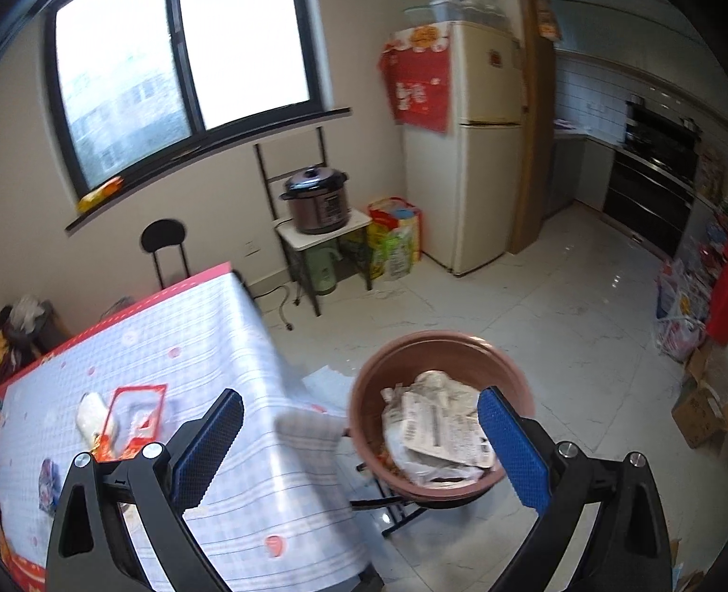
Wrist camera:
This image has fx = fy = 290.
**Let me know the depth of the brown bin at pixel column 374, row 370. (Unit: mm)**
~420 mm.

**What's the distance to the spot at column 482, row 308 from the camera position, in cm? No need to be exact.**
~142 cm.

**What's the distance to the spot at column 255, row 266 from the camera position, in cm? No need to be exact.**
~158 cm.

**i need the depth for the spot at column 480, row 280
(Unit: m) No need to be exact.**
~1.59 m.

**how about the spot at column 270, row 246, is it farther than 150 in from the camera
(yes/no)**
No.

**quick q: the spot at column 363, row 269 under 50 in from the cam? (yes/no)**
No.

